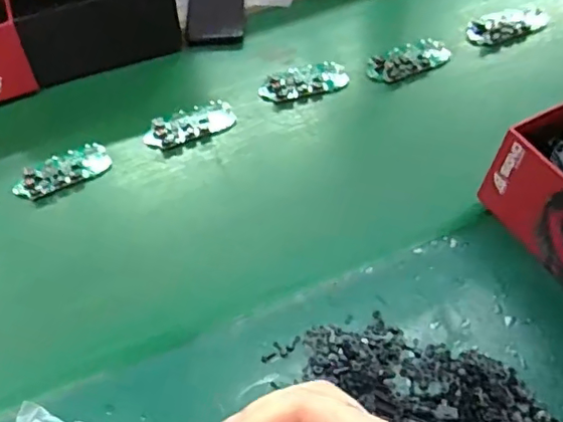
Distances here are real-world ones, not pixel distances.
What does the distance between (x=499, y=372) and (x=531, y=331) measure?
50 millimetres

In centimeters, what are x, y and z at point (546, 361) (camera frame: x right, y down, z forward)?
(19.9, 11.4, 45.5)

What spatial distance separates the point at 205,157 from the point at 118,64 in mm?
189

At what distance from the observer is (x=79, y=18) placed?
0.612m

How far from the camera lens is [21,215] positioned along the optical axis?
54.1 centimetres

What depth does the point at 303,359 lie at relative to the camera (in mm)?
444

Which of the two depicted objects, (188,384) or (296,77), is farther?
(296,77)

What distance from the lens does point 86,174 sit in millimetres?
568

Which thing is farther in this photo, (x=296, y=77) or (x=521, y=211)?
(x=296, y=77)

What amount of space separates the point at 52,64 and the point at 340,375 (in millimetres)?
474

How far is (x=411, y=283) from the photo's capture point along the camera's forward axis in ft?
1.615

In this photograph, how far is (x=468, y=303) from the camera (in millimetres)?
483

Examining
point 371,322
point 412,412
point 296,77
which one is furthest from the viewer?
point 296,77

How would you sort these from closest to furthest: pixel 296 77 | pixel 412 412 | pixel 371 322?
pixel 412 412, pixel 371 322, pixel 296 77

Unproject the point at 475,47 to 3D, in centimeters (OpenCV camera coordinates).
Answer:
(22.8, -19.5, 70.6)

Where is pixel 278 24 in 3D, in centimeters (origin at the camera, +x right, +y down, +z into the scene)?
(-0.5, -24.0, 73.2)

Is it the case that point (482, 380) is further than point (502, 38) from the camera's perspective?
No

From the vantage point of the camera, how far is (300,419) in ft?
0.793

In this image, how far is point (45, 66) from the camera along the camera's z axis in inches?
24.93

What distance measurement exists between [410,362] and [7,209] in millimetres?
401

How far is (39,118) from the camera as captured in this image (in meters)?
0.634

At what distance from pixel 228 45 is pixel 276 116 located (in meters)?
0.145
